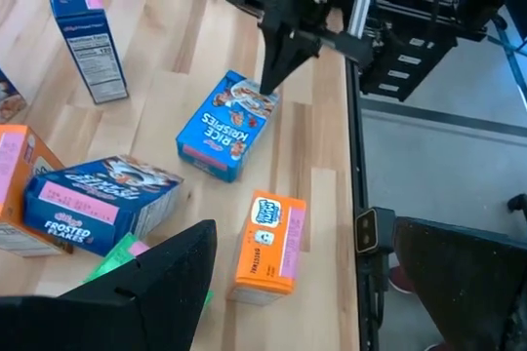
The along-axis distance from the fingertips to the blue box at column 103, row 199 works out to 10.8 cm.
In the gripper's forward direction, the gap from the tips to the orange box at column 6, row 155 measures 11.2 cm.
